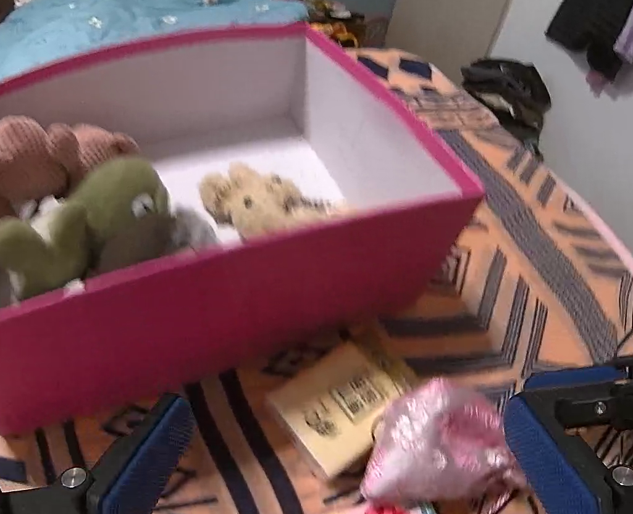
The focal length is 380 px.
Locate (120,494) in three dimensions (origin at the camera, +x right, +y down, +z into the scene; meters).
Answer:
(-0.044, 0.049, 0.062)

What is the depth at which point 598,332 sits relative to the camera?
10.37 inches

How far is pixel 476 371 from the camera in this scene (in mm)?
228

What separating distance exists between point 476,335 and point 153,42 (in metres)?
0.34

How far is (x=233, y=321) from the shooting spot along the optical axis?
0.17 metres

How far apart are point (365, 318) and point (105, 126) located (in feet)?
0.90

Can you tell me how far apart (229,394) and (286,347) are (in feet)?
0.14

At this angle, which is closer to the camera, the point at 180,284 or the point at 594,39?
the point at 180,284

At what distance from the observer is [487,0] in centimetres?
142.2

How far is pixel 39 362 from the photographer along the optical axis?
12.1 centimetres

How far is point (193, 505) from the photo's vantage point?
156 mm

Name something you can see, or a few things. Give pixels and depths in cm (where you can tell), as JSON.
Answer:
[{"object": "green plush toy", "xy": [112, 218], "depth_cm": 20.1}, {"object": "small tan plush toy", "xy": [255, 198], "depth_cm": 24.6}, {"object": "crinkled pink foil bag", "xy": [438, 447], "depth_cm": 14.1}, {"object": "orange blanket", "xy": [532, 248], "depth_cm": 31.4}, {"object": "cream booklet", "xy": [341, 408], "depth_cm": 17.9}, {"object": "brown plush toy", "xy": [26, 149]}]

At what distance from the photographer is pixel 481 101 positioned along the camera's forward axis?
1.39 meters

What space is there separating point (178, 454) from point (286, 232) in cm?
8.3

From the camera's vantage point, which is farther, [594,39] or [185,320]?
[594,39]

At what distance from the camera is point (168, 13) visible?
45.14 inches

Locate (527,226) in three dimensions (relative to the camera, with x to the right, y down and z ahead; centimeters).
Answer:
(20.6, -3.3, 33.3)

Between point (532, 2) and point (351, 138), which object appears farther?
point (532, 2)
